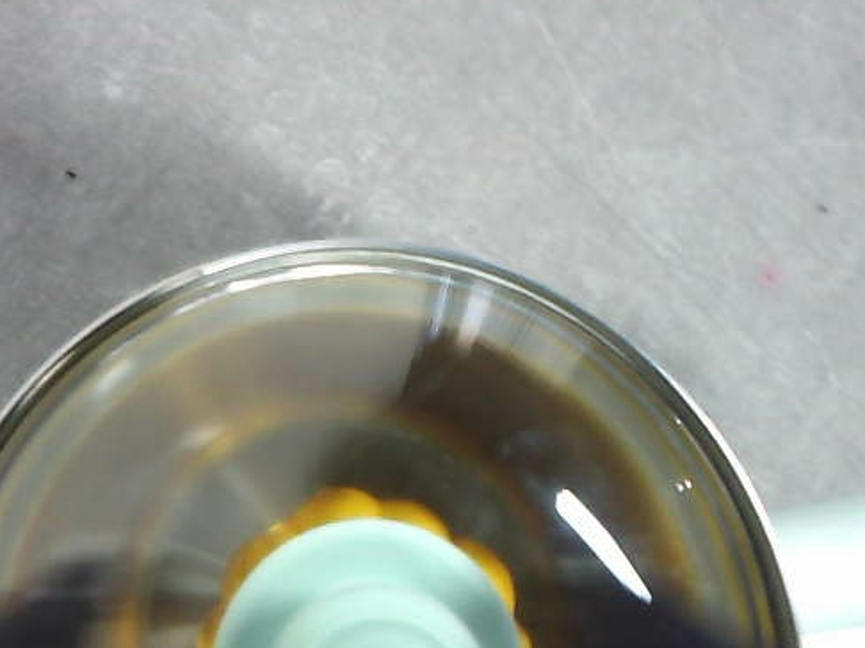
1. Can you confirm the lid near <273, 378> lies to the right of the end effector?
no
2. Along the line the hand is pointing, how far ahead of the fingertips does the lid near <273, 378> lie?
0.051m
